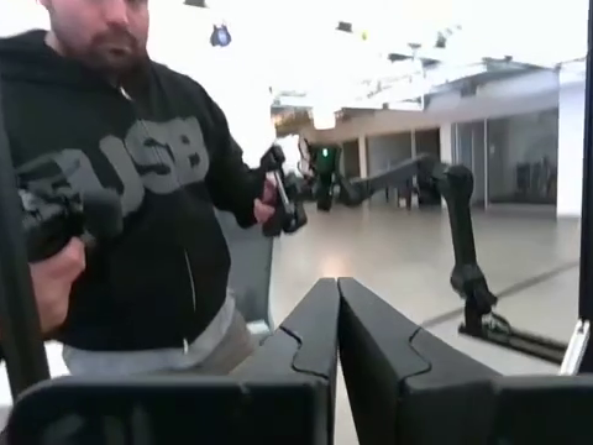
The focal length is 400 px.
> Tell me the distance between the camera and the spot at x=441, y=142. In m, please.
approximately 5.64 m
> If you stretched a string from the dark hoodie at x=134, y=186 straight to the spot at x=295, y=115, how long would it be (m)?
approximately 5.44 m
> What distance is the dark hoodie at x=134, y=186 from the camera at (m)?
approximately 0.76 m
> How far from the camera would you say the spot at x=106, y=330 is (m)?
approximately 0.79 m
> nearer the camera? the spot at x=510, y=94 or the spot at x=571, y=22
the spot at x=571, y=22
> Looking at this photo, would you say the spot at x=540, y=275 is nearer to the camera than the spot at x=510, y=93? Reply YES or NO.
YES
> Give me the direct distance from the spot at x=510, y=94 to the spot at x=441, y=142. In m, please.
approximately 1.03 m
